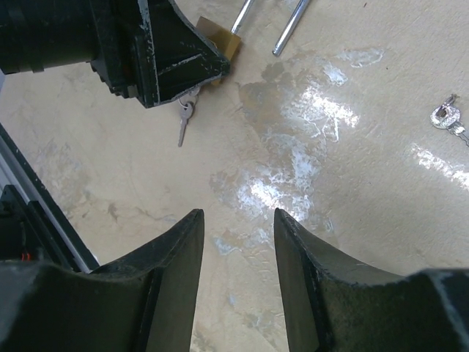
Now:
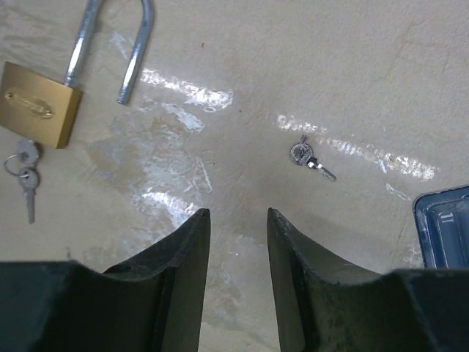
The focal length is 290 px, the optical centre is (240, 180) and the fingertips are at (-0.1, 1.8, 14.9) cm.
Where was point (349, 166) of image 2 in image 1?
out of view
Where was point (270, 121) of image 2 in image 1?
[417, 80]
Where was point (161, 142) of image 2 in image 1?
[302, 90]
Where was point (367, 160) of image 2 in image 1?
out of view
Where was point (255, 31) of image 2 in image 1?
out of view
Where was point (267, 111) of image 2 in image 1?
[417, 71]
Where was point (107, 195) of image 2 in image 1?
[244, 130]
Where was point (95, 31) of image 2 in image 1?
out of view
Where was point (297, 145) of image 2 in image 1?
[442, 107]
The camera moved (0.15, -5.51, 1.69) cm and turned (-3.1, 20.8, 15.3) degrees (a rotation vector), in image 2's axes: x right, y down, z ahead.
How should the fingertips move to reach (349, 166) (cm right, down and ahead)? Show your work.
Match in image 1: out of view, so can't triangulate
Depth by eye ≈ 18.2 cm
Right of the camera = (x - centre x) * depth / focal length = (349 - 240) * 18.2 / 290 = 6.8 cm
Down from the camera = (y - centre y) * depth / focal length = (166 - 180) * 18.2 / 290 = -0.9 cm
Offset = (right, down, depth) - fingertips = (6.8, -0.9, 18.2) - (-0.1, 1.8, 14.9) = (6.9, -2.7, 3.3) cm
Between the fingers? no
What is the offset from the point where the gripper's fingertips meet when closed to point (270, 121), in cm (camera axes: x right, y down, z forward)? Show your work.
Match in image 1: (417, 80)
Lens distortion: small
With the camera's turn undone = (417, 80) rotated by (3.1, -20.8, -15.3) degrees = (268, 49)
Shift in y = 49 - 121 = -72 px
Pixels from centre = 49 - 180 = -131 px
Depth = (focal length * move down - pixels from centre * move ahead) / shift = (290 * (-5.51) - (-131) * 1.69) / (-72) = (-1597.9 - (-221.39)) / (-72) = -1376.51 / (-72) = 19.1 cm
Right of the camera = (x - centre x) * depth / focal length = (270 - 240) * 19.1 / 290 = 2.0 cm
Down from the camera = (y - centre y) * depth / focal length = (121 - 180) * 19.1 / 290 = -3.9 cm
Offset = (right, down, depth) - fingertips = (2.0, -3.9, 19.1) - (-0.1, 1.8, 14.9) = (2.1, -5.7, 4.2) cm
Between the fingers? no
